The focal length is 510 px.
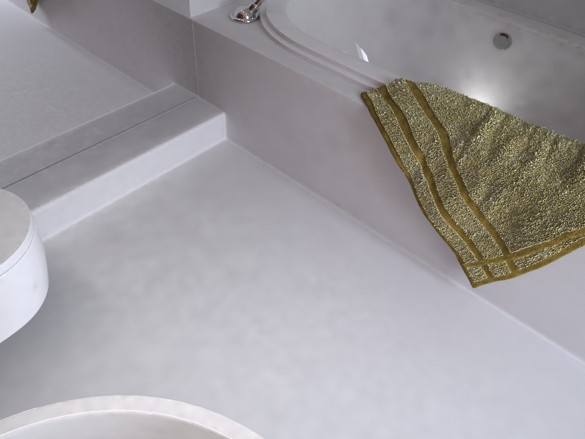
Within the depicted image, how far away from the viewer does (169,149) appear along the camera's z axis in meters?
1.90

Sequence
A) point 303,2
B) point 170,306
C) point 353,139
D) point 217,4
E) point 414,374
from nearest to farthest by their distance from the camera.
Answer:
point 414,374, point 170,306, point 353,139, point 217,4, point 303,2

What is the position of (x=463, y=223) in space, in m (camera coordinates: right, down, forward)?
(0.48, 0.01, 1.44)

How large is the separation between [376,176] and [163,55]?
907mm

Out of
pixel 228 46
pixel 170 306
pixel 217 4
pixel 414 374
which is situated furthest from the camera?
pixel 217 4

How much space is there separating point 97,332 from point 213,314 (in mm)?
328

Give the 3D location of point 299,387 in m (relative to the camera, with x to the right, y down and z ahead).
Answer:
(0.02, 0.45, 1.36)

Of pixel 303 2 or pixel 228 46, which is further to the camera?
pixel 303 2

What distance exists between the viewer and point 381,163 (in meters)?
1.60

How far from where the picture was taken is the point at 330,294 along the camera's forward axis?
1.58m

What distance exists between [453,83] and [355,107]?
34.2 inches

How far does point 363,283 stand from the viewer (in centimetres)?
162

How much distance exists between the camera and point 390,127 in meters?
1.46

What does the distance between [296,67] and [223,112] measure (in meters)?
0.48

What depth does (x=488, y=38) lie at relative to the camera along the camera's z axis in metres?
2.03

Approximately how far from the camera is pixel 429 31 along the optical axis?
7.16 ft

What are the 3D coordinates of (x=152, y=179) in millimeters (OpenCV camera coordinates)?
(-527, -150, 1913)

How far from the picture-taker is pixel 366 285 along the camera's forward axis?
1613 mm

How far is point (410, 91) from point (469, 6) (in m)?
0.80

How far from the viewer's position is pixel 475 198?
1.37 m

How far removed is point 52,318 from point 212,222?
23.1 inches

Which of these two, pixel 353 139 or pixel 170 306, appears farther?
pixel 353 139

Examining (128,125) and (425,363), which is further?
(128,125)
